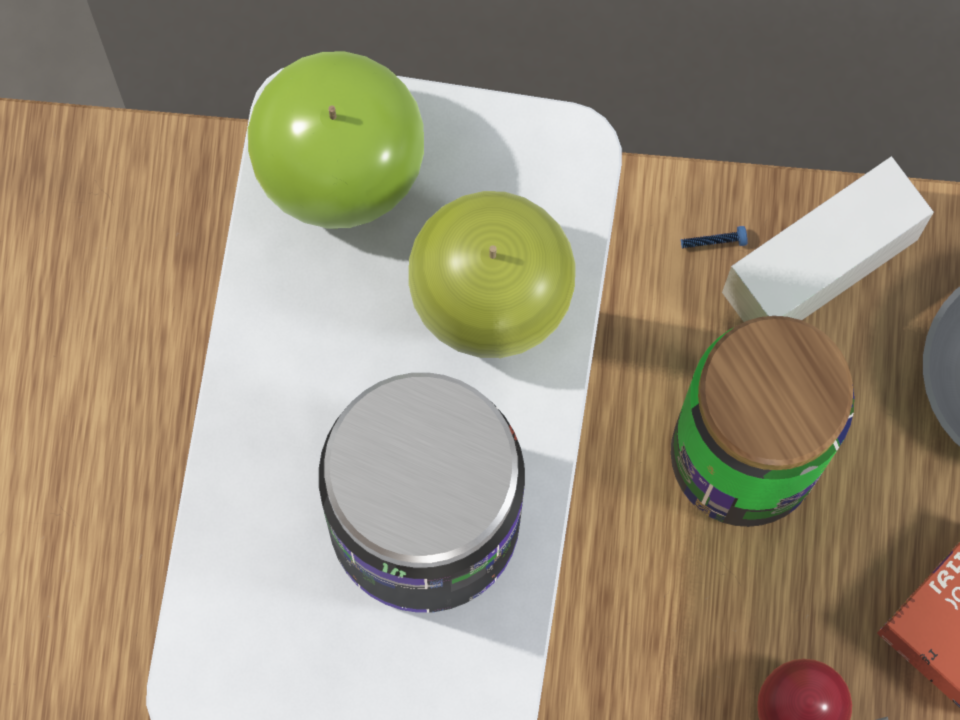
Let me know whether the surface at x=795, y=687 is farther from the camera than 2.5 m. True or false?
false
So how far away from us is the block located at x=830, y=247 in this picture?
Close to 1.42 m.
Quick sanity check: the surface at x=327, y=199 more than 1.7 m out from the camera? True or false?
false
How far is the ball located at x=804, y=693 from the surface at x=130, y=500?
~0.33 m
Estimate the true distance between the block located at x=830, y=247 and the bolt located at x=717, y=239.
0.07 m
Along the viewing direction, how far away is the ball located at x=804, y=693?
Roughly 1.38 m.
